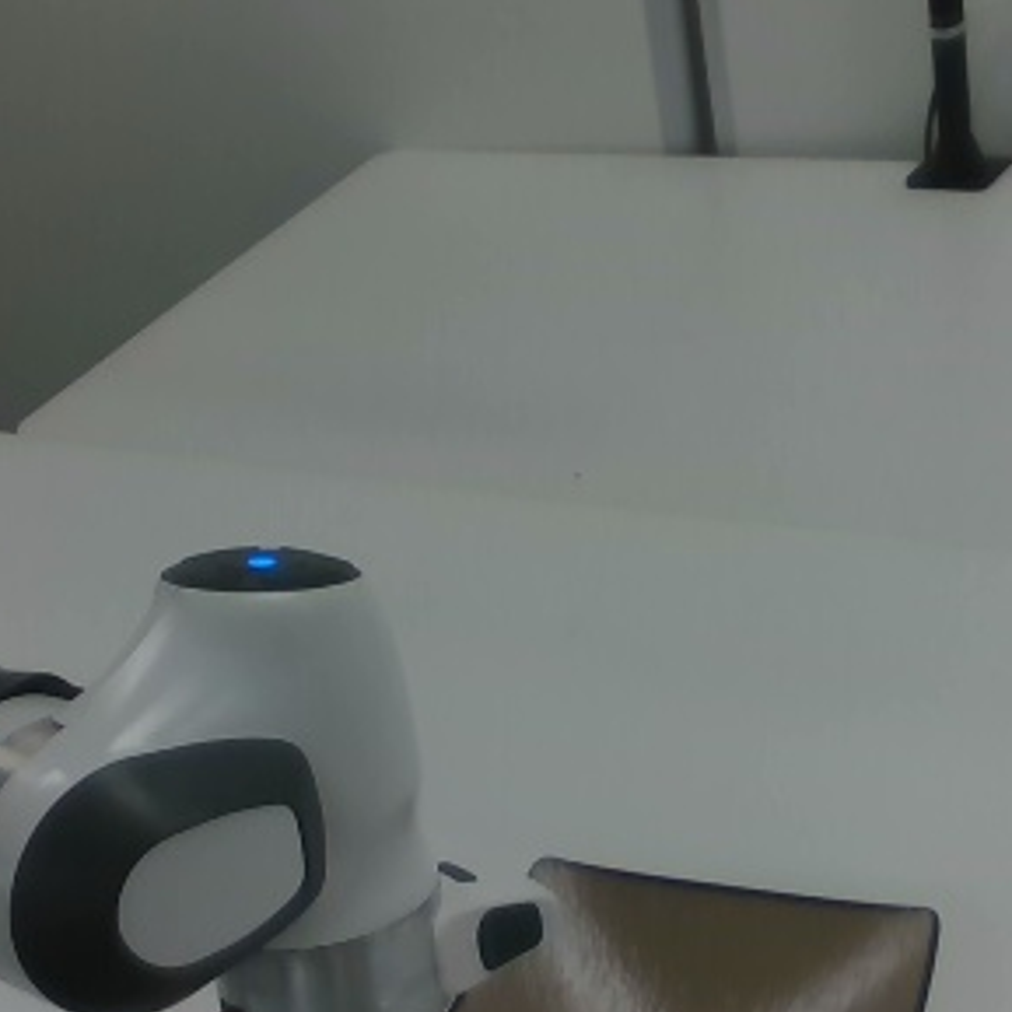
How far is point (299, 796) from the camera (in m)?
0.70
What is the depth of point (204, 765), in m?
0.68
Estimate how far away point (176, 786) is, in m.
0.67
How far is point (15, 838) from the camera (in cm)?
65.6
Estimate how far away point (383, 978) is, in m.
0.75
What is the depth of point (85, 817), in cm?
65.5
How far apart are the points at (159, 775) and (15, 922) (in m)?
0.06
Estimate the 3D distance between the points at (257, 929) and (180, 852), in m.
0.04
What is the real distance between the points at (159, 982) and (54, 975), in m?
0.03
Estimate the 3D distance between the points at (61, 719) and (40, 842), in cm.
5.1
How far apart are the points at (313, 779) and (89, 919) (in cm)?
9.6
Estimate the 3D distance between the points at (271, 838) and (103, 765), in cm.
6.0
